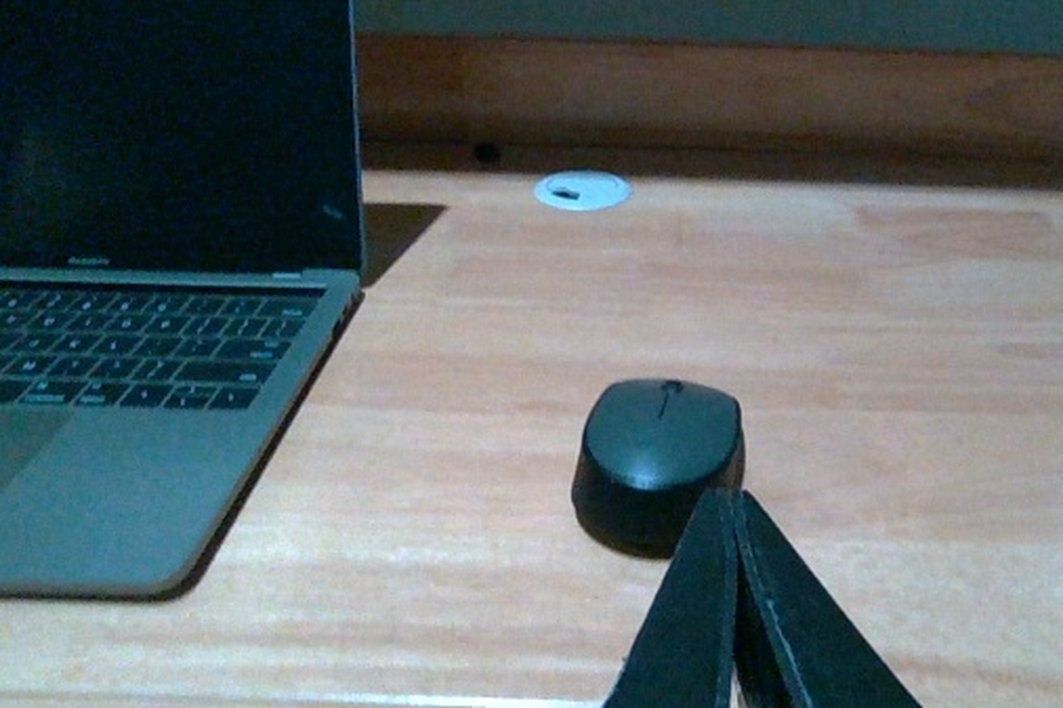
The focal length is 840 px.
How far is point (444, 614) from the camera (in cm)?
26.7
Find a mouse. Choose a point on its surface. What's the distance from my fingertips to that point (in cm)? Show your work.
Where the fingertips would meet: at (703, 515), depth ~ 10.0 cm
Mouse: at (662, 442), depth ~ 29.8 cm
Ahead = object depth - fingertip depth = 29.8 - 10.0 = 19.8 cm
Right of the fingertips ~ 0.1 cm
Down from the fingertips ~ 1.8 cm
Straight-line distance = sqrt(ahead**2 + right**2 + down**2) = sqrt(19.8**2 + 0.1**2 + 1.8**2) = 19.9 cm
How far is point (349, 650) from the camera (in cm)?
25.3
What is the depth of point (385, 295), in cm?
44.8
